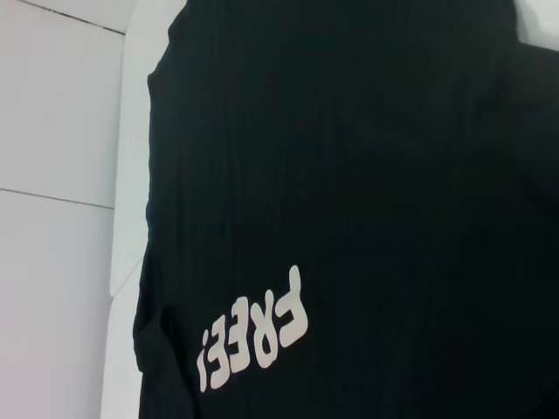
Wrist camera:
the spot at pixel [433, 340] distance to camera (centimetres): 22.4
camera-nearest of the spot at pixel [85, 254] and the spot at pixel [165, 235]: spot at pixel [165, 235]
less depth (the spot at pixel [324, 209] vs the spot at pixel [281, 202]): spot at pixel [324, 209]
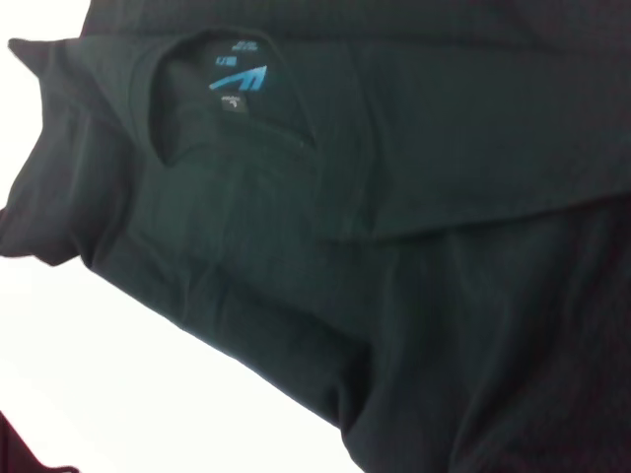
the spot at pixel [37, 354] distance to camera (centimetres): 47.3
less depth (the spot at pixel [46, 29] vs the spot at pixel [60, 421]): spot at pixel [60, 421]
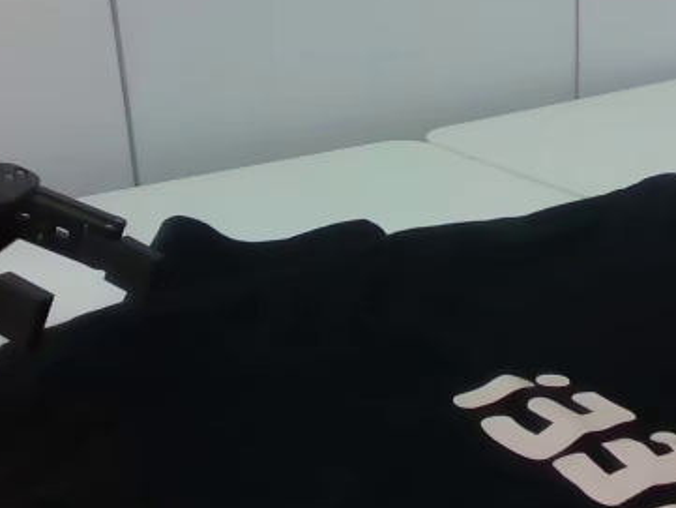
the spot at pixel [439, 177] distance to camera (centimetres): 76.9
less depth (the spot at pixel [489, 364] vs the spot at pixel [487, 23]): spot at pixel [489, 364]
